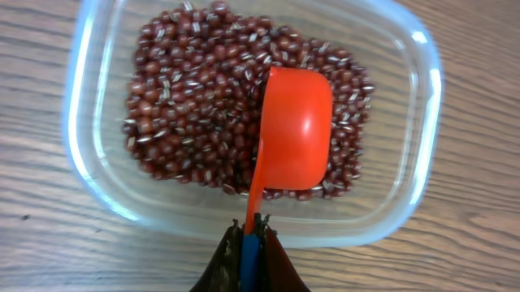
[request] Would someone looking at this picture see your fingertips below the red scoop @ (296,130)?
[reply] Yes.
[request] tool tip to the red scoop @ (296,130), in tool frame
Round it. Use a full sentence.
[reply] For the tool tip to get to the red scoop @ (296,130), move it 2 centimetres to the right, 3 centimetres up and 3 centimetres forward.
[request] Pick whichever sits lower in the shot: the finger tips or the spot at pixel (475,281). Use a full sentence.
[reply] In the shot, the spot at pixel (475,281) appears lower than the finger tips.
